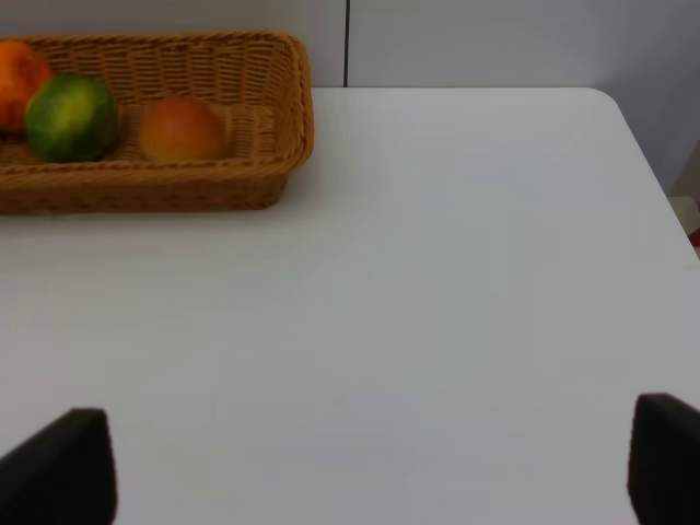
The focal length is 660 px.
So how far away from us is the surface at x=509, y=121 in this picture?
622mm, roughly.
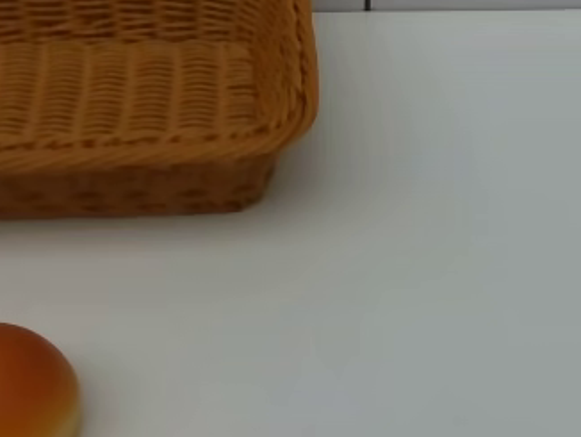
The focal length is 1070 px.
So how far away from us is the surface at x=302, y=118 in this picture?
503mm, roughly.
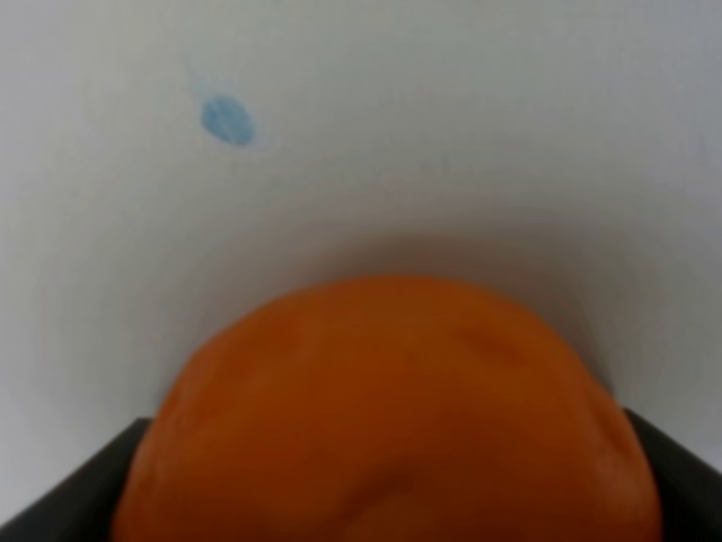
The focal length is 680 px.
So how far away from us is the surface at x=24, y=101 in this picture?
99mm, roughly.
